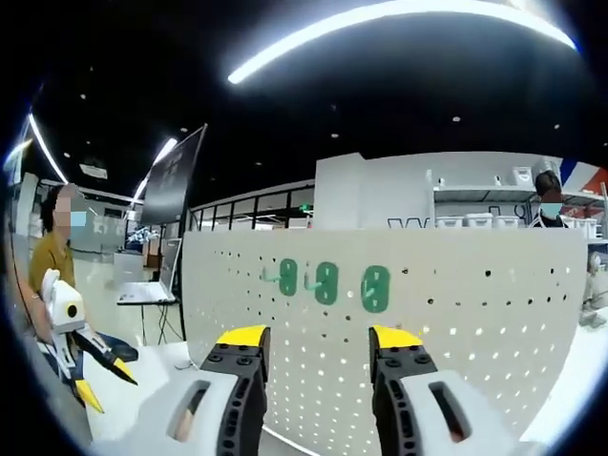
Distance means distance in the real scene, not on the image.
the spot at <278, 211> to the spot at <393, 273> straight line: 166.5 inches.
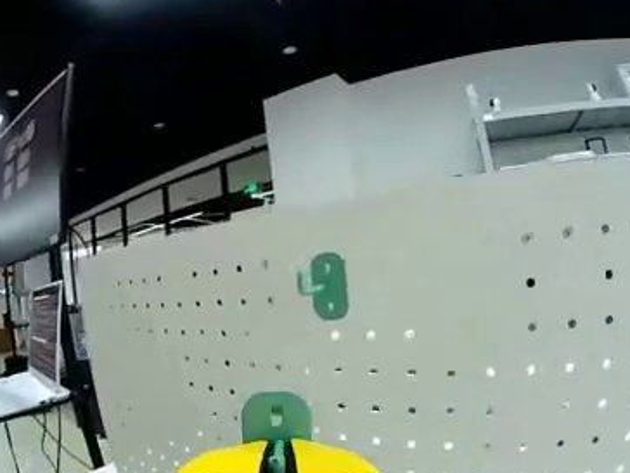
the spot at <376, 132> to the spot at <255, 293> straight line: 109.8 inches.
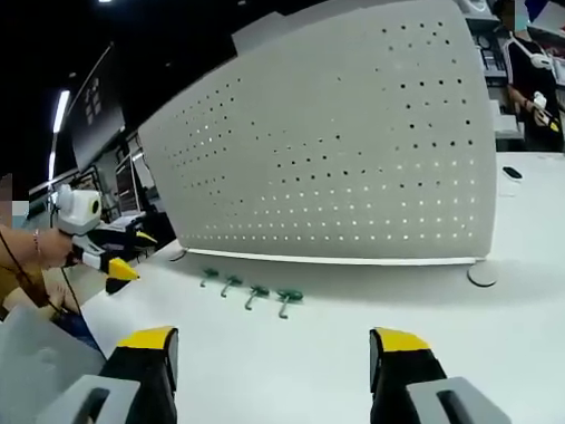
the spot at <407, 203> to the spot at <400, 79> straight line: 6.5 inches.
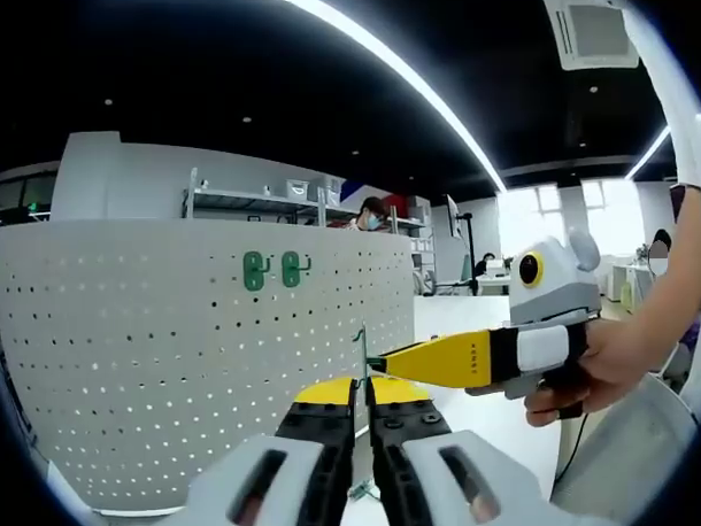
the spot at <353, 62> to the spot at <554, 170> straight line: 189.4 inches.
